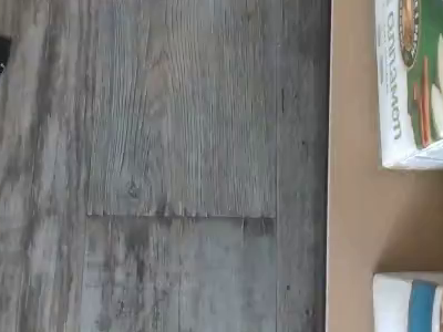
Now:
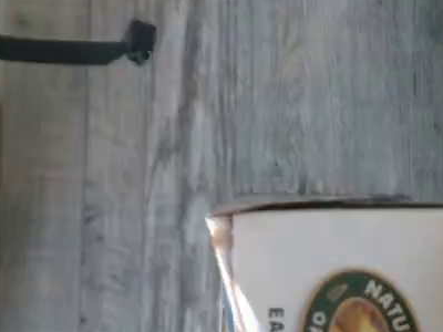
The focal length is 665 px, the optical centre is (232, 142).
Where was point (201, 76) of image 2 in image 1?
[56, 91]
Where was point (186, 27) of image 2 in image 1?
[44, 39]
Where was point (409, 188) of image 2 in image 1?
[275, 210]
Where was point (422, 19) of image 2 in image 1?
[291, 33]
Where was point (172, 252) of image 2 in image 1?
[15, 282]
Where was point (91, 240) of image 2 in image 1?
out of view
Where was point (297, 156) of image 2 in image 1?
[156, 176]
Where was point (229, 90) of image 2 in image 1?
[86, 105]
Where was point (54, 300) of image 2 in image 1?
out of view
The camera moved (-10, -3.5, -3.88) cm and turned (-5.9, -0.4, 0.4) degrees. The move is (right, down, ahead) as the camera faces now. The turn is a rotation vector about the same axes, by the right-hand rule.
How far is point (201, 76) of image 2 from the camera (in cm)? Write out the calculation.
In image 1: (56, 91)
Lens distortion: small
Without the rotation = (56, 91) rotated by (5.9, 0.4, -0.4) degrees = (58, 23)
Disparity in x = 58 - 201 = -143 px
Pixels from centre = 58 - 232 = -174 px
Depth = (focal length * move right - pixels from centre * move ahead) / disparity = (665 * (-10) - (-174) * (-3.88)) / (-143) = (-6650 - 675.12) / (-143) = -7325.12 / (-143) = 51.2 cm
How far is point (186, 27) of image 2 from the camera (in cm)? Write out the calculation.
In image 1: (44, 39)
Lens distortion: small
Without the rotation = (44, 39) rotated by (5.9, 0.4, -0.4) degrees = (44, -31)
Disparity in x = 44 - 186 = -142 px
Pixels from centre = 44 - 232 = -188 px
Depth = (focal length * move right - pixels from centre * move ahead) / disparity = (665 * (-10) - (-188) * (-3.88)) / (-142) = (-6650 - 729.44) / (-142) = -7379.44 / (-142) = 52.0 cm
